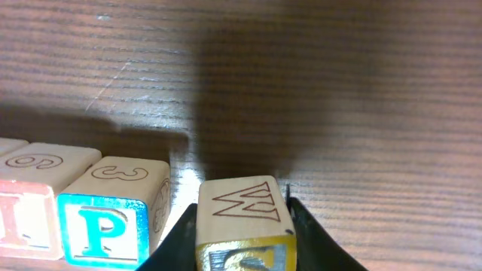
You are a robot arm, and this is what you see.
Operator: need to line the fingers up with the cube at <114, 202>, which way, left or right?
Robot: Left
